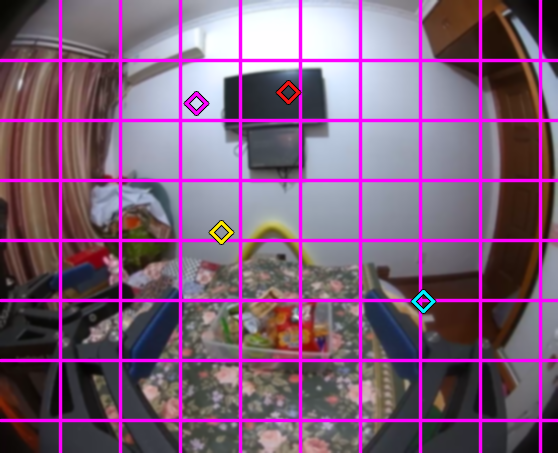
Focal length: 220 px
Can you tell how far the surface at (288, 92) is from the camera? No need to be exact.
1.3 m or so.
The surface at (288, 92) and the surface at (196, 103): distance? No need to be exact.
Around 0.8 m, point to point.
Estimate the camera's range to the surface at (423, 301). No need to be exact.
1.3 m, roughly.
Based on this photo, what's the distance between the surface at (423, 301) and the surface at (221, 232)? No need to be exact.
I get 1.7 m.
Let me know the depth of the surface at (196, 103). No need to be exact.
1.5 m or so.
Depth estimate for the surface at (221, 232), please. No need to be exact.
Roughly 1.7 m.
